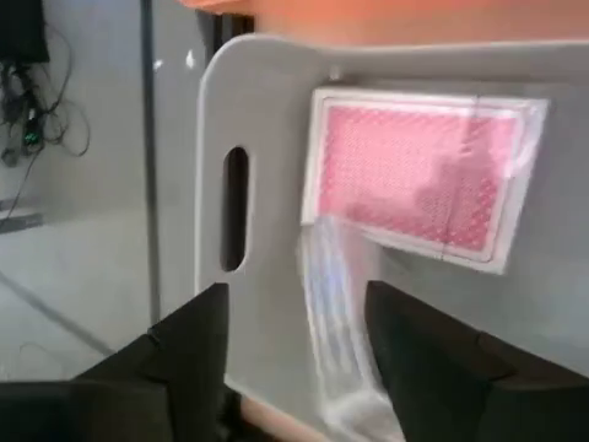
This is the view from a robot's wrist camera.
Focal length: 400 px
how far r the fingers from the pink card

It measures 8.6 centimetres.

